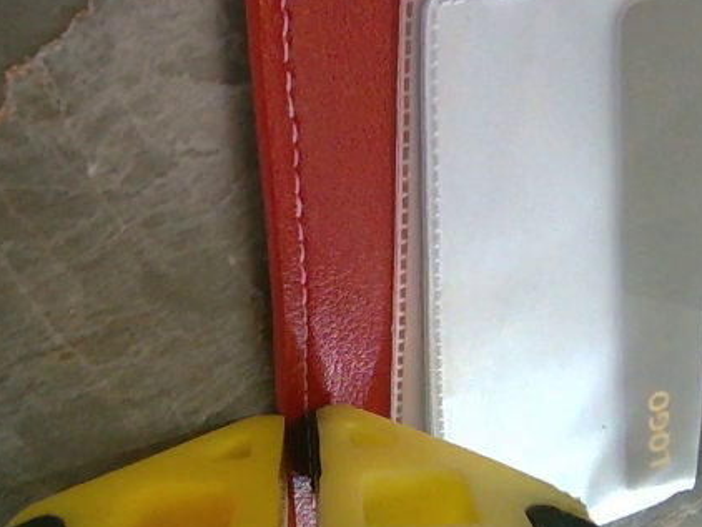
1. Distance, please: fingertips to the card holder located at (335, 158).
approx 4.2 centimetres
